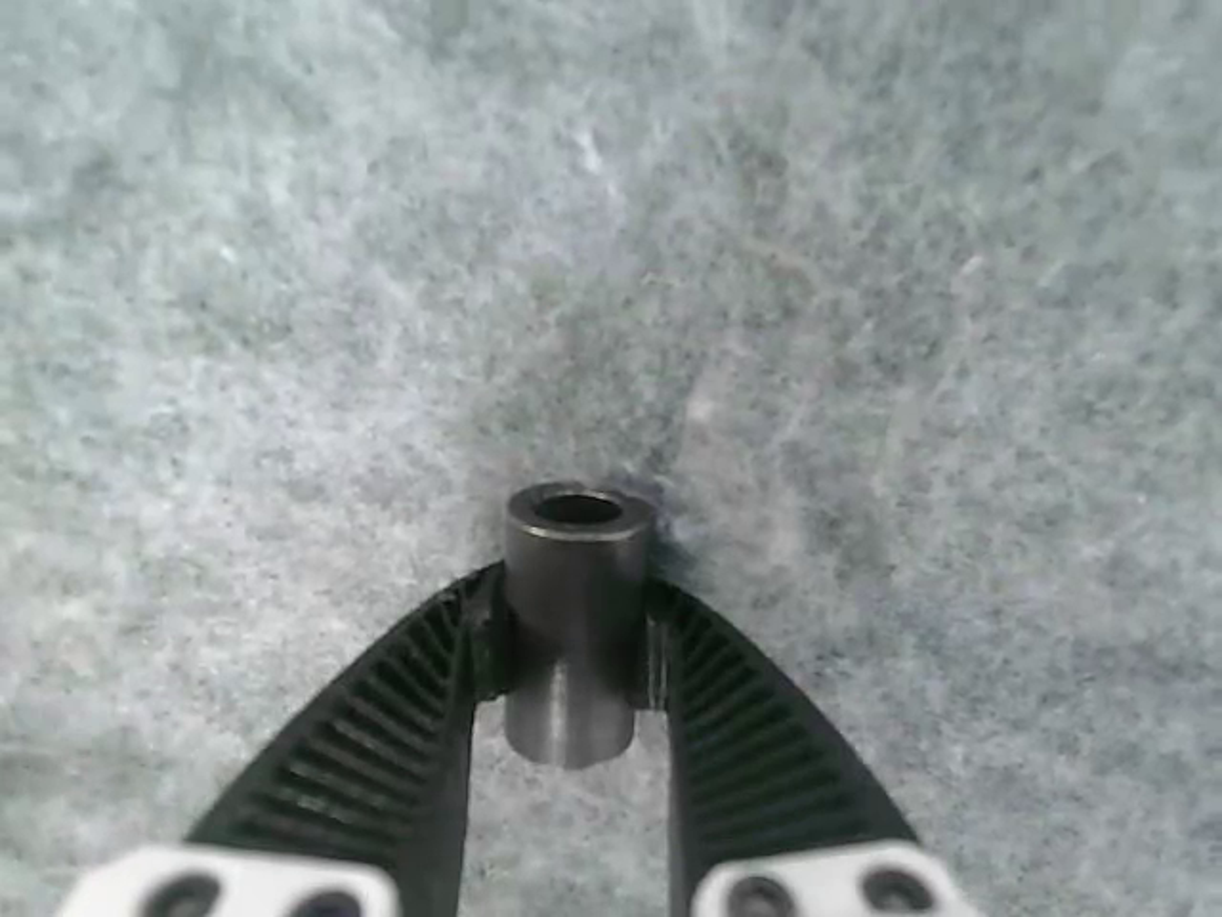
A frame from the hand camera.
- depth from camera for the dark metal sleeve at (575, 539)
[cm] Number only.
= 10.5
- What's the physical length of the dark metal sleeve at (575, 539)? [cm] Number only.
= 3.7
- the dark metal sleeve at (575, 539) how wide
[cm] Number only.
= 1.7
